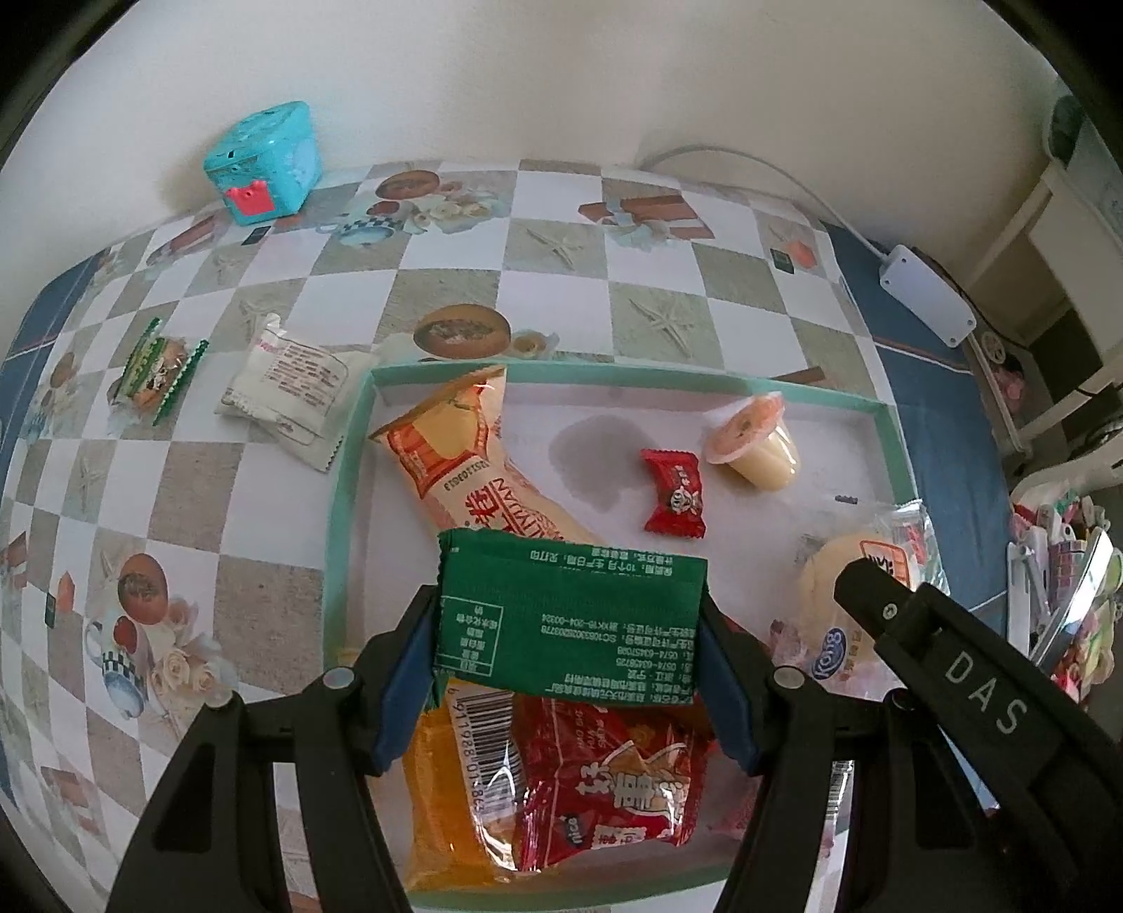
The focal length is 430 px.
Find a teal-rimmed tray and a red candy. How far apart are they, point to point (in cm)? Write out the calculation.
Teal-rimmed tray: pixel (617, 374), depth: about 19.5 cm
Red candy: pixel (672, 493), depth: about 18.6 cm
Gap across the image: about 5.9 cm
Depth gap = 19.5 - 18.6 = 0.9 cm
Straight-line distance = sqrt(gap across the image^2 + depth gap^2) = sqrt(5.9^2 + 0.9^2) = 6.0 cm
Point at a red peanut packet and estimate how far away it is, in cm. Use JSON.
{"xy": [603, 779], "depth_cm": 11.9}
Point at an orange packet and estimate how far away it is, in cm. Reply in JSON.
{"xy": [450, 792], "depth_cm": 10.9}
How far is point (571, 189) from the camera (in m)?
0.28
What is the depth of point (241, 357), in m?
0.21
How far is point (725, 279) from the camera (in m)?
0.26
